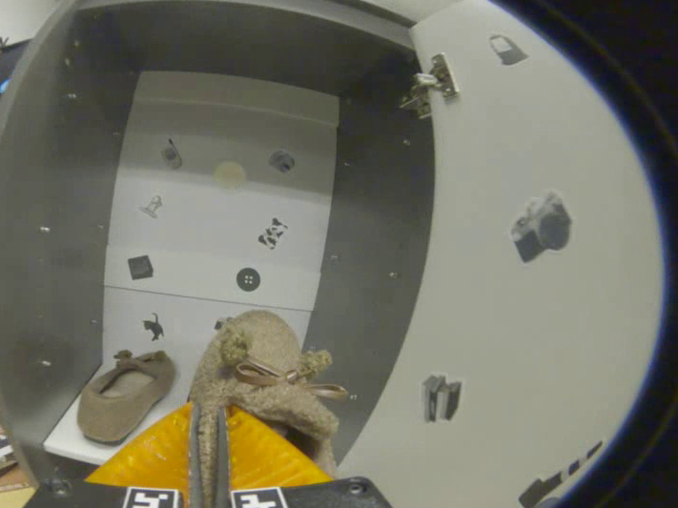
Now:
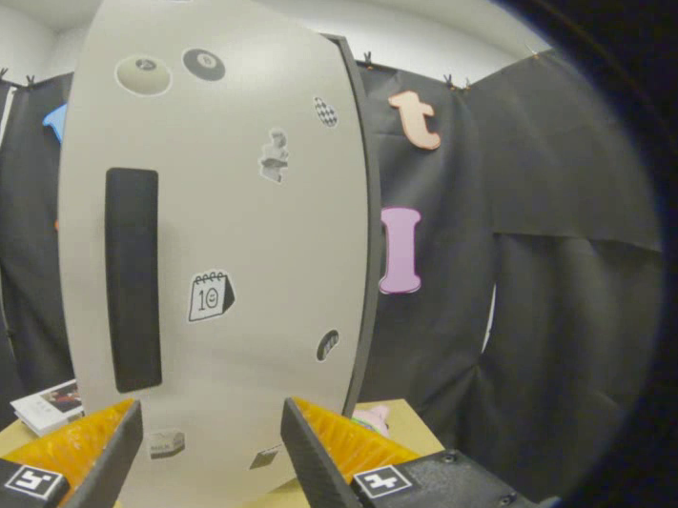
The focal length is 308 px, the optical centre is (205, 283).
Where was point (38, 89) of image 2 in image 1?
[7, 51]
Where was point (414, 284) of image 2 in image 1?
hidden
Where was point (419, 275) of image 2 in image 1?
hidden
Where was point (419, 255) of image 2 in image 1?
hidden
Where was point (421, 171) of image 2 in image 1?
hidden
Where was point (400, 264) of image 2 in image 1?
hidden
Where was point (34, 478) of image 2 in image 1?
on the gripper
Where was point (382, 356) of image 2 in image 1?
hidden
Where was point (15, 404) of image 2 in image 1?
out of view
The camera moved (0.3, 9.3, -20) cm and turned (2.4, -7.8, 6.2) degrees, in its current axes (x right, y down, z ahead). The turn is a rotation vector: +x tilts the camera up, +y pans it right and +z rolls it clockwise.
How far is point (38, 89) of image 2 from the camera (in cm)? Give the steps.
Same point in image 1: (7, 51)
Lens distortion: too large to triangulate
Depth ≈ 79.3 cm
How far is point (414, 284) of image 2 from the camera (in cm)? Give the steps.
Same point in image 1: hidden, so can't triangulate
Depth ≈ 80.8 cm
